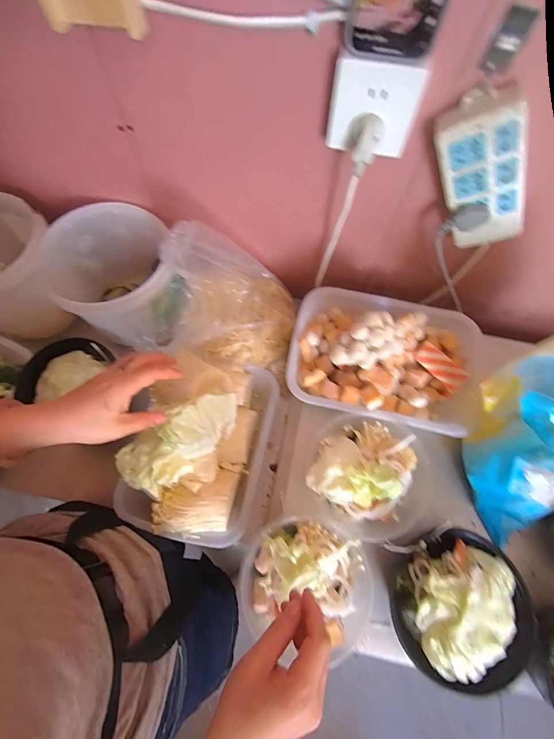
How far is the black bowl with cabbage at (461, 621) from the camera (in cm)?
40.2
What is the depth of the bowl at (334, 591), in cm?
40.7
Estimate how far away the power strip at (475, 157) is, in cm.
39.5
